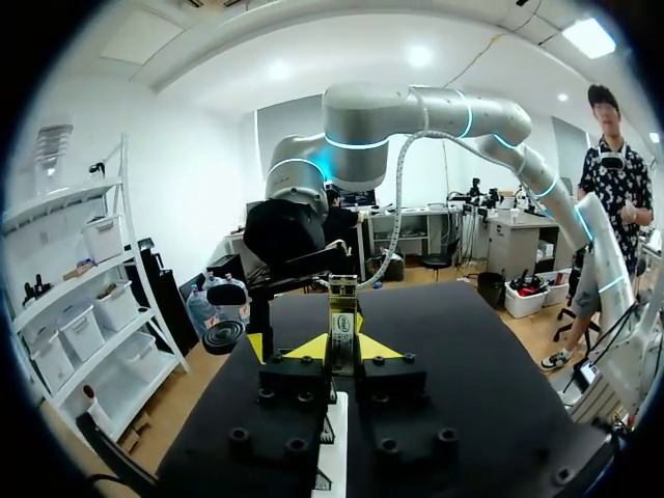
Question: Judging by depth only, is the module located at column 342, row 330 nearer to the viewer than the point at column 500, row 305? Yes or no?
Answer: Yes

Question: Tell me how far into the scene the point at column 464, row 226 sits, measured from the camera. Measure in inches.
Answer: 91.7in

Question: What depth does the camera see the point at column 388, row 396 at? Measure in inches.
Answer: 2.6in

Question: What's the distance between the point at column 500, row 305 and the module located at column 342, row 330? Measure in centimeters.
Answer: 210.9cm

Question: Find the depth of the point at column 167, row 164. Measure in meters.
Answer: 1.608m

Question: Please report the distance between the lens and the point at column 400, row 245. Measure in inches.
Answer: 114.4in

